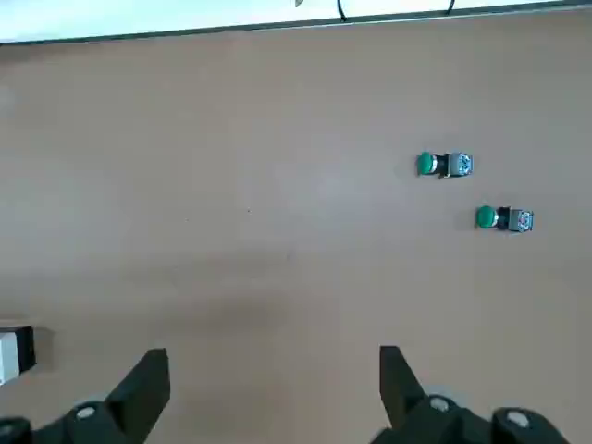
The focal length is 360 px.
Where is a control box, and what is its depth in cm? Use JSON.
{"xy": [14, 351], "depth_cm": 55.9}
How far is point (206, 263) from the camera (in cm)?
59.9
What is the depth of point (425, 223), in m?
0.60
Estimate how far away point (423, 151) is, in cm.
59.9
